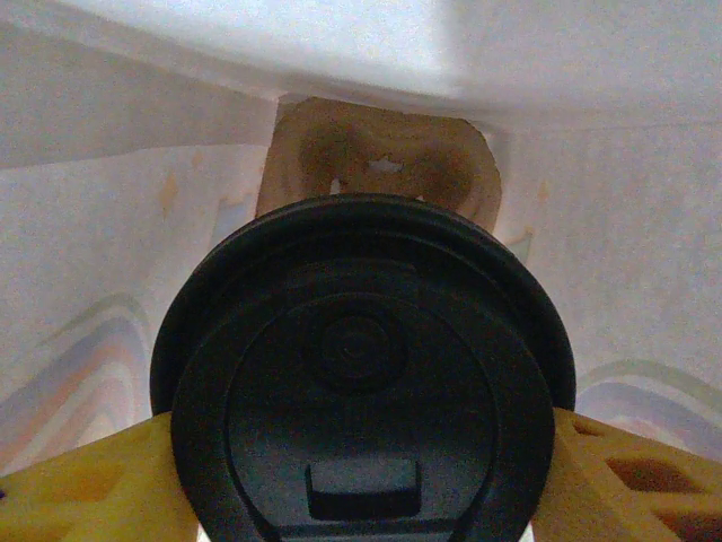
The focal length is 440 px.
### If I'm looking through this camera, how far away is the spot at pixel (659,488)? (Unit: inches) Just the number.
2.8

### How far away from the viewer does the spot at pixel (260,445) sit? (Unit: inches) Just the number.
3.0

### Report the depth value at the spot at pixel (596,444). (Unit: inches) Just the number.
2.9

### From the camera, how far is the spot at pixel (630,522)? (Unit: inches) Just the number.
2.3

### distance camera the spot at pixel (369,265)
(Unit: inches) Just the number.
2.8

